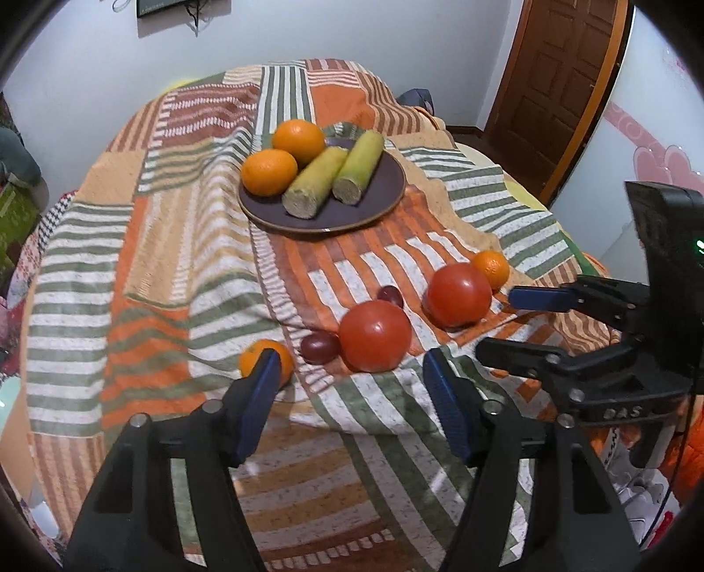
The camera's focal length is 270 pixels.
Depth check: which is nearer the camera, point <439, 288> or point <338, 456>?
Answer: point <338, 456>
Please compare point <124, 342> and point <504, 431> and say which is nearer to the camera.
Answer: point <504, 431>
how much further back is point <416, 124> compared to point <467, 239>
No need to be exact. Don't use digits.
Answer: two hundred twenty-eight millimetres
If I'm looking through this camera, how far away is point <401, 136>? No need to be exact. Don't use digits.
Answer: three hundred eighty-four millimetres
Length of the straight line joining point <124, 342> and point <504, 431>? No need to be exact. Don't use digits.
Answer: two hundred forty-eight millimetres
Estimate, in the real 3D scene, the distance from point <338, 456> to point <401, 136>. No need to be exact. Don't use digits.
Answer: four hundred twenty-nine millimetres
